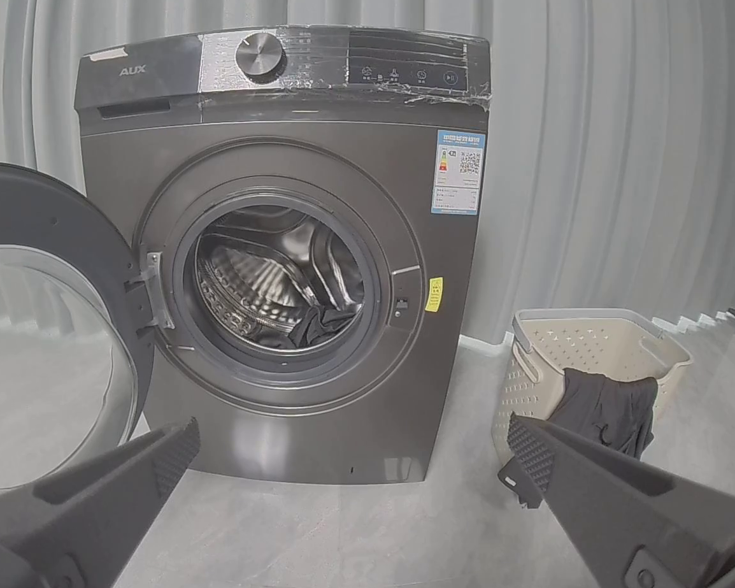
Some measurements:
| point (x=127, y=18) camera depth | 614 mm |
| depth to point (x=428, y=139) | 396 mm |
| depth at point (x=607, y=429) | 508 mm |
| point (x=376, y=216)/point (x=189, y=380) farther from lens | point (x=189, y=380) |
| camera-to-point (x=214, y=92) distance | 343 mm |
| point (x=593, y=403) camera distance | 509 mm |
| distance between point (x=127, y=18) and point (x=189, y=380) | 1027 mm |
